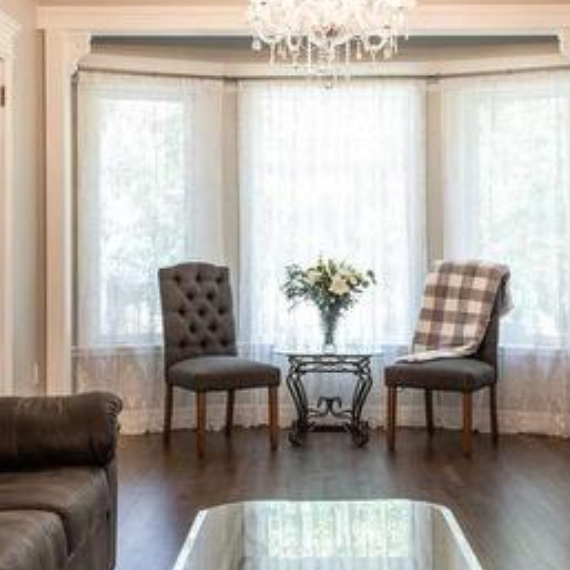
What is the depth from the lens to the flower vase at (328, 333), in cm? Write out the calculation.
Edge pixels: (329, 310), (329, 350)
Physical size parallel to the image plane ≈ 25.1 cm
Size in the image = 350 − 310 = 40 px
Focal length ≈ 1030 px
Distance = focal length × physical size ÷ size in the image = 1030 × 25.1 ÷ 40 = 646.3 cm
